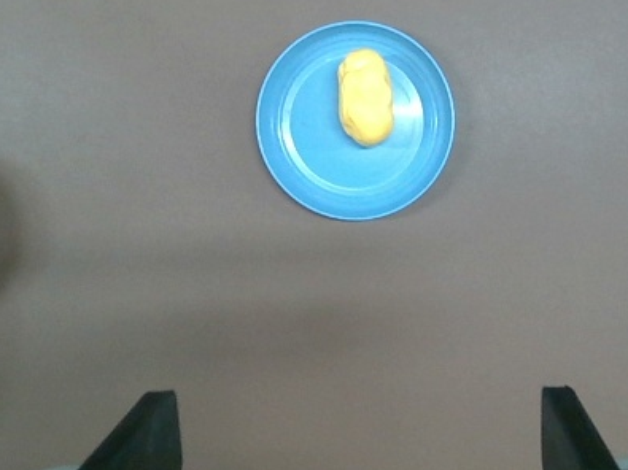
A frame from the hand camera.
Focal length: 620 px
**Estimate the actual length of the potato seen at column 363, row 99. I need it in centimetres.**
9.2 centimetres.

